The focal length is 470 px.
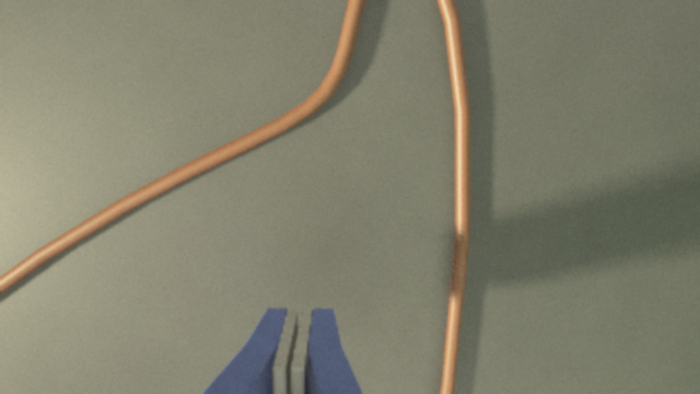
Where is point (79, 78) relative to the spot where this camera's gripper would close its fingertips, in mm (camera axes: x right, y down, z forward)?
(-56, -64, 4)

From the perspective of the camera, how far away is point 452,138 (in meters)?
0.12

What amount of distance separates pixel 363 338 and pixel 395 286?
0.02 metres

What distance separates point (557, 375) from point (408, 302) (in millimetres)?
54

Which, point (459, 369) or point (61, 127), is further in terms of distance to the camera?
point (459, 369)

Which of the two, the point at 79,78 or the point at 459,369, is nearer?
the point at 79,78

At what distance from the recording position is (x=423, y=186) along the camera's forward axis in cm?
12.7

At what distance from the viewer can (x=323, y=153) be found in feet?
0.41

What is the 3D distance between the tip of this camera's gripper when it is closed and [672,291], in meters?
0.11

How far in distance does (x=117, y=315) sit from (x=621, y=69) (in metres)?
0.15

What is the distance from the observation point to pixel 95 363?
13.6 cm

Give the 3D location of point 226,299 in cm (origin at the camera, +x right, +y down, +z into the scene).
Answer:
(-3.5, 2.9, 13.3)

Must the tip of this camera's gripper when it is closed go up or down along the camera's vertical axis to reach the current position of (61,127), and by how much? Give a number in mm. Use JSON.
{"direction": "up", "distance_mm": 52}

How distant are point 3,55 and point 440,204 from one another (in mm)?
116

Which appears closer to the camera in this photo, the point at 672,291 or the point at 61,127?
the point at 61,127

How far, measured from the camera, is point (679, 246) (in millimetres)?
135

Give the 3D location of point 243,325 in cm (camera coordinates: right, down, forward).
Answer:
(-3.1, 3.7, 13.5)

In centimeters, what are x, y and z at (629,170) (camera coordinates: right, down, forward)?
(7.7, -0.7, 12.8)

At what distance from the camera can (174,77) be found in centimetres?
11.7

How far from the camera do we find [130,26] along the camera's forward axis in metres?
0.11

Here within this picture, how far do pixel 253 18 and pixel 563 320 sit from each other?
0.12 metres

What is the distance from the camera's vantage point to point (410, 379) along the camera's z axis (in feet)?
0.47

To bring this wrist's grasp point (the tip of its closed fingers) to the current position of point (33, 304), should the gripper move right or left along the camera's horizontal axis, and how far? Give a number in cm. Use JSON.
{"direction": "left", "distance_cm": 7.7}

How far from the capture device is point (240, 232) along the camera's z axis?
12.8 centimetres
